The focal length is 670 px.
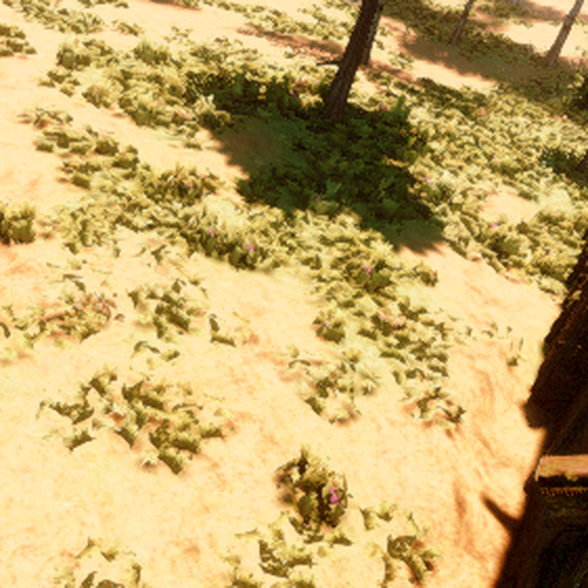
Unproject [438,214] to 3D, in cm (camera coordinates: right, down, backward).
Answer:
(230, -123, -1189)

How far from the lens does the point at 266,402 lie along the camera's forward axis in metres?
7.08

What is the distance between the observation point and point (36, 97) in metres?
11.0

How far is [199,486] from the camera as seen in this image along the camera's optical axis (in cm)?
589

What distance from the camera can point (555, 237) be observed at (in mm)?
12827

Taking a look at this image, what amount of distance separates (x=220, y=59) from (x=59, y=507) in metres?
11.1

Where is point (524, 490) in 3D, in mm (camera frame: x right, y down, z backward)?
(2541, 2256, -7789)

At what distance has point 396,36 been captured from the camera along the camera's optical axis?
24714 mm

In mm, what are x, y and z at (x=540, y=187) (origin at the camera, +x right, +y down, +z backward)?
(4620, -1932, -14169)

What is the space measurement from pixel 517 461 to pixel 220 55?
967cm

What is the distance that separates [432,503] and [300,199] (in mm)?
5341

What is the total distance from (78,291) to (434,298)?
202 inches

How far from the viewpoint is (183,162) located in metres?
10.6

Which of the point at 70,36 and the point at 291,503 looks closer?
the point at 291,503

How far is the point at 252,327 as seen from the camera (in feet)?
26.1

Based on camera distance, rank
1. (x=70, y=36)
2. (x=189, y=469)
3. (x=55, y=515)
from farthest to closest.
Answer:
(x=70, y=36) → (x=189, y=469) → (x=55, y=515)

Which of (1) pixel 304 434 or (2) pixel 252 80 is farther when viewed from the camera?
(2) pixel 252 80

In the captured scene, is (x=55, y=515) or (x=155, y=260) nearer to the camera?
(x=55, y=515)

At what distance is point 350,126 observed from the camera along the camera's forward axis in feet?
43.0

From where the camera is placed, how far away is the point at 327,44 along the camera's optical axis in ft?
67.5

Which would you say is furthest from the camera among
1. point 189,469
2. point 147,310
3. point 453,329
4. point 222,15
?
point 222,15

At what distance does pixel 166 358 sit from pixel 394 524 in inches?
112

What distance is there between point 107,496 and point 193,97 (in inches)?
336
